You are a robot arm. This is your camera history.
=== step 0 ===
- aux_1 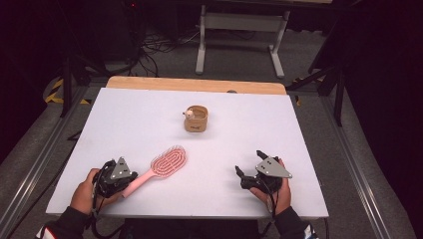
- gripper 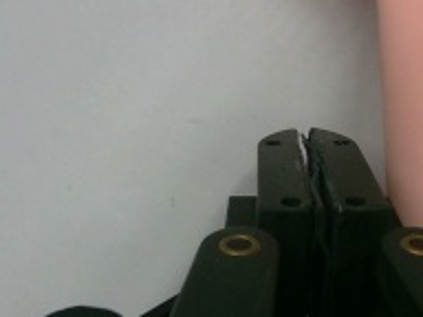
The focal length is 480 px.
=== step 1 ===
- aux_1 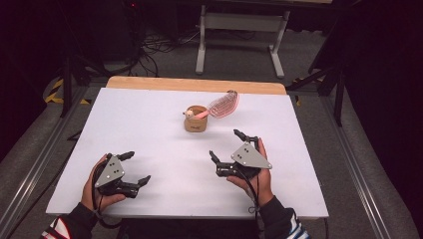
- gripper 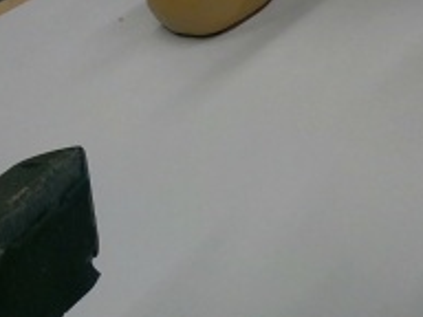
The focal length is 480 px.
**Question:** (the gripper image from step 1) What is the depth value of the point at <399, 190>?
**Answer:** About 17.2 centimetres.

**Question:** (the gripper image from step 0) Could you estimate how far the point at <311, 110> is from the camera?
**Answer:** Close to 11.7 centimetres.

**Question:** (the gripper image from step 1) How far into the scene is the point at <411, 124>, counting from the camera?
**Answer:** Estimated at 19.8 centimetres.

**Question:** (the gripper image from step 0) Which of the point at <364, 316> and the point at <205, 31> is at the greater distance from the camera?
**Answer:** The point at <205, 31>.

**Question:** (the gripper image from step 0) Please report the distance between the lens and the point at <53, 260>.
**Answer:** Somewhere near 12.5 centimetres.

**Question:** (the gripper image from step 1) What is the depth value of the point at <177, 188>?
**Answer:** About 20.6 centimetres from the camera.

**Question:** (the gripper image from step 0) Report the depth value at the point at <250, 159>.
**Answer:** Roughly 11.8 centimetres.

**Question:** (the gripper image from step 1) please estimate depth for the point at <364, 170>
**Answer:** Maybe 18.4 centimetres.

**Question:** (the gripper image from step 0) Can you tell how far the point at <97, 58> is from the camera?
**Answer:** The camera is 14.3 centimetres from the point at <97, 58>.

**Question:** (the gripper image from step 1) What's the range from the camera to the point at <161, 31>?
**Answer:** 32.5 centimetres, roughly.

